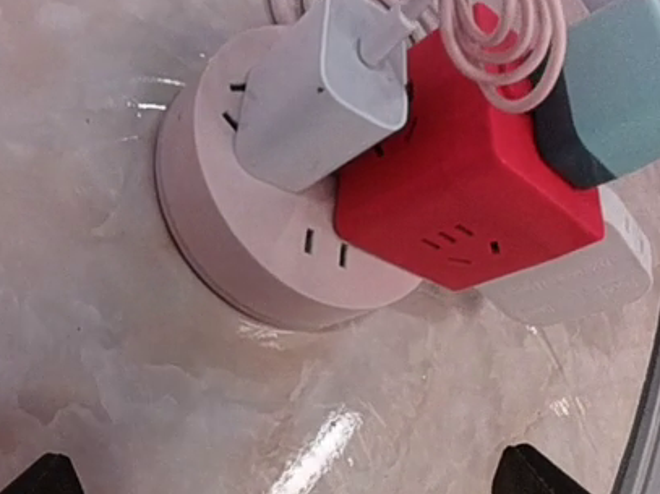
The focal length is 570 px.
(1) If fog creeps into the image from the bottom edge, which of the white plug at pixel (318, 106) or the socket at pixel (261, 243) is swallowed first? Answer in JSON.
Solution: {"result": "the socket"}
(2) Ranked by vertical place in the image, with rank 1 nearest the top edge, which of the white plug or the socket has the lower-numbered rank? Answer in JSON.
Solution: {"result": "the white plug"}
